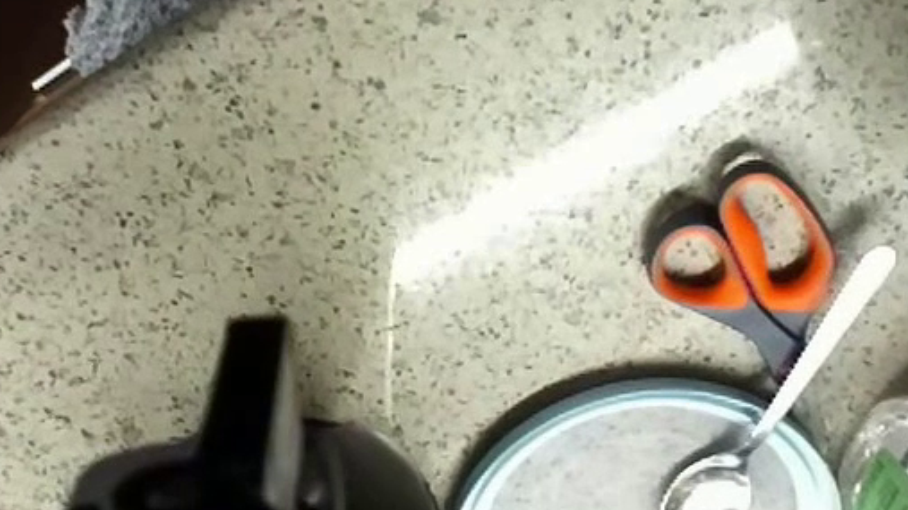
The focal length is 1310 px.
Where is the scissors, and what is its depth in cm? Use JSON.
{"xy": [765, 297], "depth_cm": 55.1}
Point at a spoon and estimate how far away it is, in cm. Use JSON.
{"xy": [710, 491], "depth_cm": 61.5}
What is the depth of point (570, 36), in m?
0.500
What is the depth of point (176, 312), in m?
0.556
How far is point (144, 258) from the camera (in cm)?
54.1
